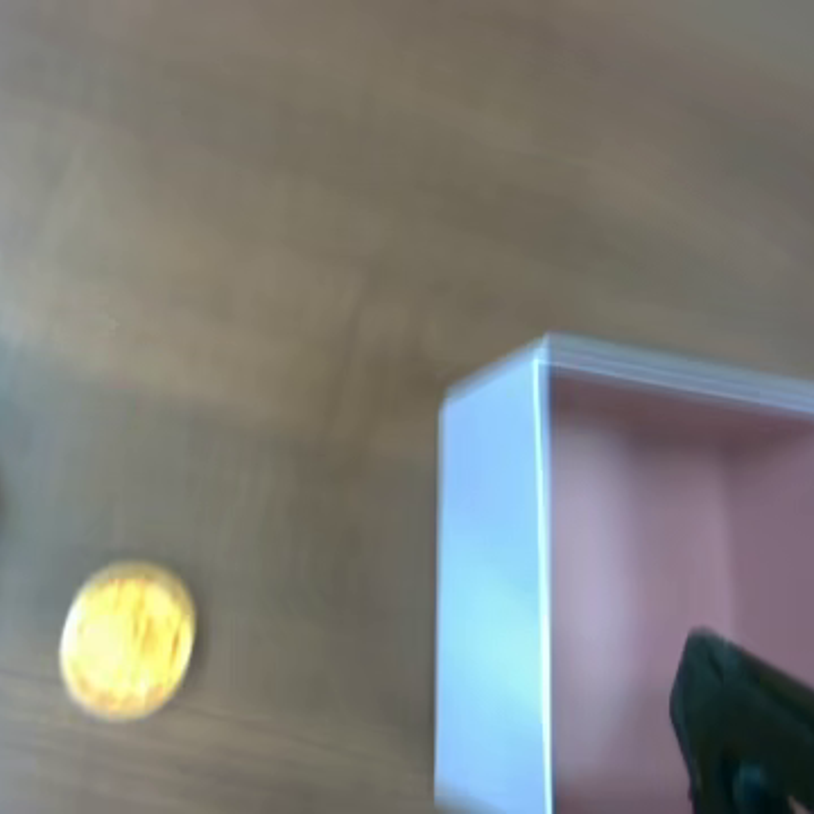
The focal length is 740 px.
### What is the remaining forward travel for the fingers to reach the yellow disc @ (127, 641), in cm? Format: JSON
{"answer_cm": 15.1}

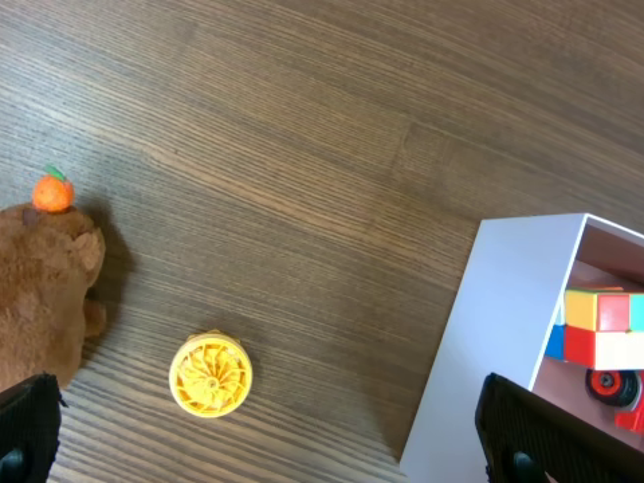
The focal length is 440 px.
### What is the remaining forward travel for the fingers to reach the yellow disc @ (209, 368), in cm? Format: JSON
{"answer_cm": 13.6}

